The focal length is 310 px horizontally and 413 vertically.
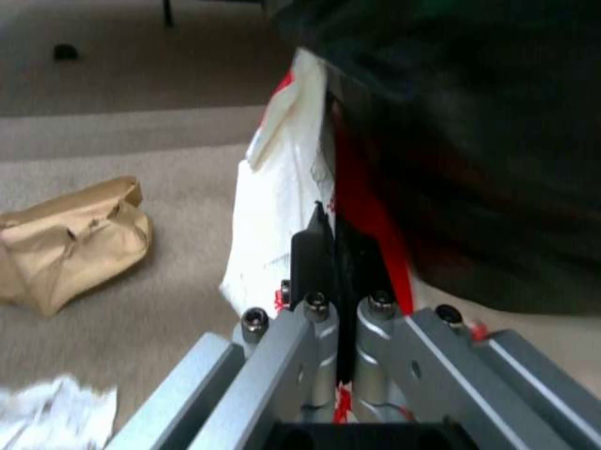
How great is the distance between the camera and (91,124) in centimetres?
60.1

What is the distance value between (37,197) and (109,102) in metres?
0.276

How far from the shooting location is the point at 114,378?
0.294 meters

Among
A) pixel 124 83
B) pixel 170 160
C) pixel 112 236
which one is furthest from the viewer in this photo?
pixel 124 83

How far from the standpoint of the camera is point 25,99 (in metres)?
0.633

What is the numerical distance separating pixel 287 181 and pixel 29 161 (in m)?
0.570

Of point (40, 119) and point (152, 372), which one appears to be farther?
point (40, 119)

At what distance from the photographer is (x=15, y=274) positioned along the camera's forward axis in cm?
31.8

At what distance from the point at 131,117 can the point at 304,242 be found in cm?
65.6

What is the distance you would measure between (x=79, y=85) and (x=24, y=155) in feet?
0.829

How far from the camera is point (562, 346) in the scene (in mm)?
356

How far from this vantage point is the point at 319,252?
0.365 feet

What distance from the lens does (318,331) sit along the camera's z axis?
3.42 inches

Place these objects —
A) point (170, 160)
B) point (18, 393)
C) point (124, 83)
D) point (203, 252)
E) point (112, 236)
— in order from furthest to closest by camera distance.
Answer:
point (124, 83)
point (170, 160)
point (203, 252)
point (112, 236)
point (18, 393)

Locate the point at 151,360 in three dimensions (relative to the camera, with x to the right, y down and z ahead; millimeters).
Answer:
(-153, 103, 309)

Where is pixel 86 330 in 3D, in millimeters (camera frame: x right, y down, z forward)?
(-230, 84, 324)

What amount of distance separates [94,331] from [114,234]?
85 millimetres

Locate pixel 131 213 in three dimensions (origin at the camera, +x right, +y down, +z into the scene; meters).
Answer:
(-0.206, -0.012, 0.367)

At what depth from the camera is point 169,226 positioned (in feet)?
1.434

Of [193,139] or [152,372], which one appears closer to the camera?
[152,372]

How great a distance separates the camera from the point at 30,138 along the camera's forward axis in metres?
0.548

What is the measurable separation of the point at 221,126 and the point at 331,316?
60.9cm

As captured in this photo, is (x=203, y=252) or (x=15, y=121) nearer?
(x=203, y=252)
